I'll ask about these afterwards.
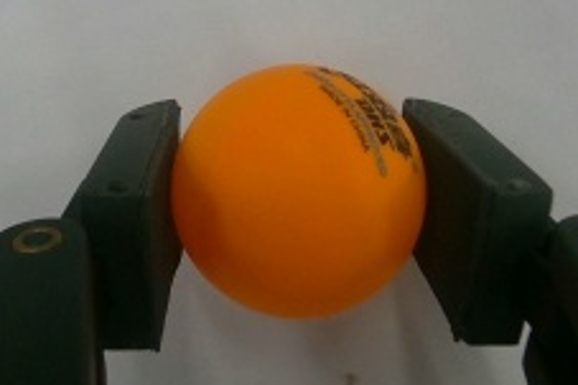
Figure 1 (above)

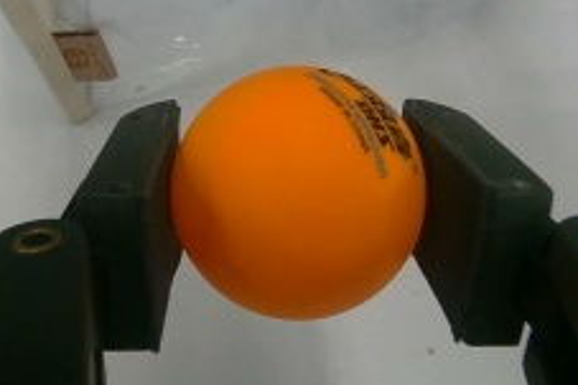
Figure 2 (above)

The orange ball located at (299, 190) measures 41 millimeters across.
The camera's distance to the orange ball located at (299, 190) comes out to 82 millimeters.
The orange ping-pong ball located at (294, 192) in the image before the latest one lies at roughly 81 millimeters from the camera.
